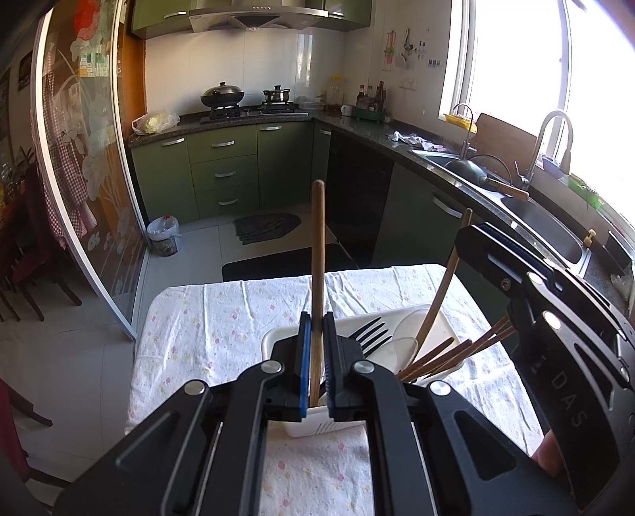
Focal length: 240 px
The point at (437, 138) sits 1.2 m from the camera.
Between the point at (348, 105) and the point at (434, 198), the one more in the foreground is the point at (434, 198).
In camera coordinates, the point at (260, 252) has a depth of 1.6 m.
